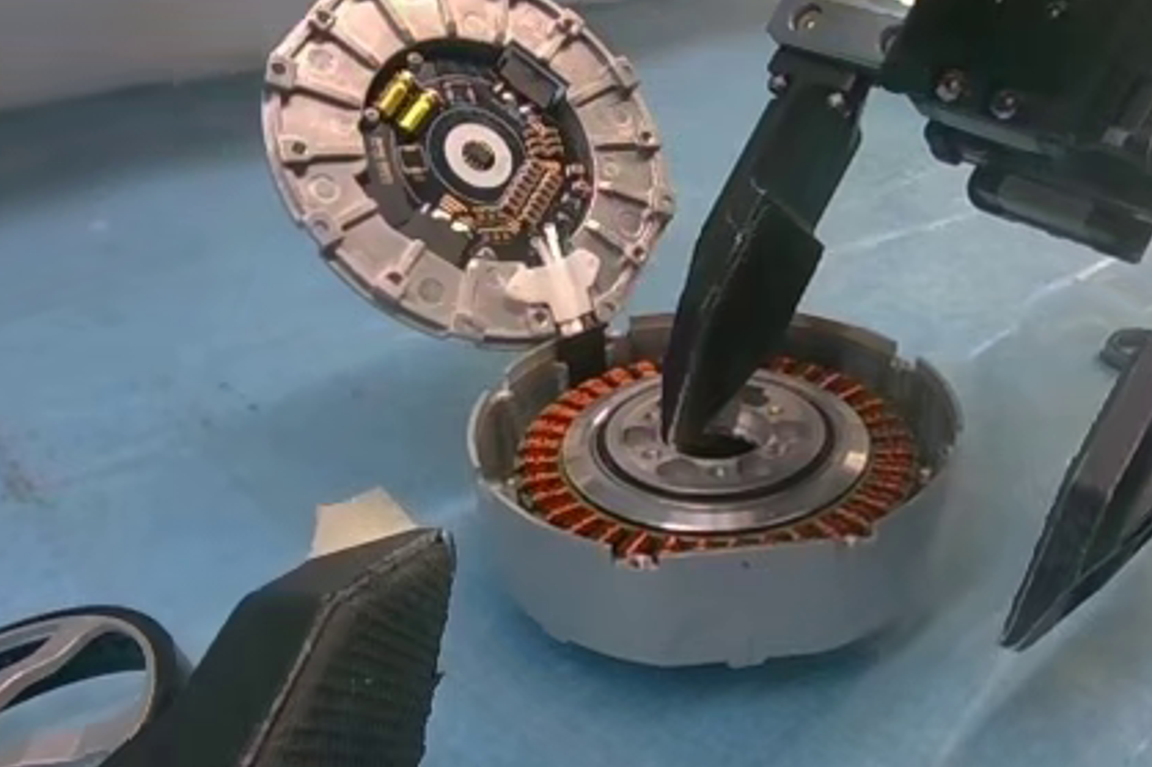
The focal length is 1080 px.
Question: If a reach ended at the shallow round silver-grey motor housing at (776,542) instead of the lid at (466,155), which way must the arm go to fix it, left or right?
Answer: left

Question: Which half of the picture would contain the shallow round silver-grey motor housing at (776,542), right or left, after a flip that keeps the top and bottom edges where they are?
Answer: left

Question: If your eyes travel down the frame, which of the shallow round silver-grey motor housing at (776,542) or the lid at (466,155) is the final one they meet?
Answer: the shallow round silver-grey motor housing

